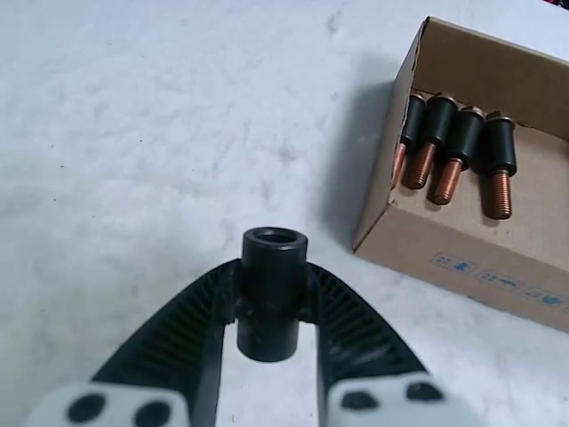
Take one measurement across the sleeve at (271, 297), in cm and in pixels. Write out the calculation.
Actual size ≈ 4.4 cm
Opposite edges: (268, 361), (276, 227)
Size in the image = √((276 − 268)² + (361 − 227)²) = 134 px
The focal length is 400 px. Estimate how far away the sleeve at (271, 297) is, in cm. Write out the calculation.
Distance = focal length × actual size / size in the image = 400 × 4.4 / 134 = 13.1 cm
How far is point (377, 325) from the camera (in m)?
0.101
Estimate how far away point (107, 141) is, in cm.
22.8
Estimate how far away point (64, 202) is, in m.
0.206
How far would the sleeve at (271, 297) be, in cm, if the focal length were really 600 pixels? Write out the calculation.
Distance = focal length × actual size / size in the image = 600 × 4.4 / 134 = 19.7 cm
